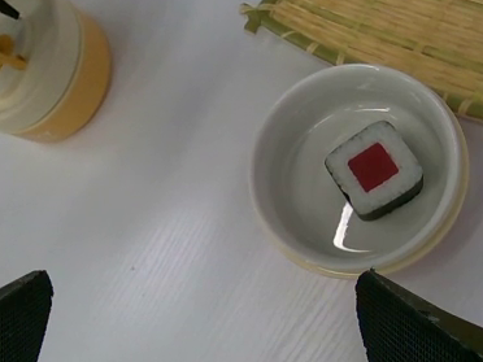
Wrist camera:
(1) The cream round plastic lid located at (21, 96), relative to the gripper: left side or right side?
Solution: left
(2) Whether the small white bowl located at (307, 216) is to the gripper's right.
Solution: yes
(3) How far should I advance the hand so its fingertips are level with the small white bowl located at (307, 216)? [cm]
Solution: roughly 11.5 centimeters
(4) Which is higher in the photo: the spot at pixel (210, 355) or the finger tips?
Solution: the finger tips
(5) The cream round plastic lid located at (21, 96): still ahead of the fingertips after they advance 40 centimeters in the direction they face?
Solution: no
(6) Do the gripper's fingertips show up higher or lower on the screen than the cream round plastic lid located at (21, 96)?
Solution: lower
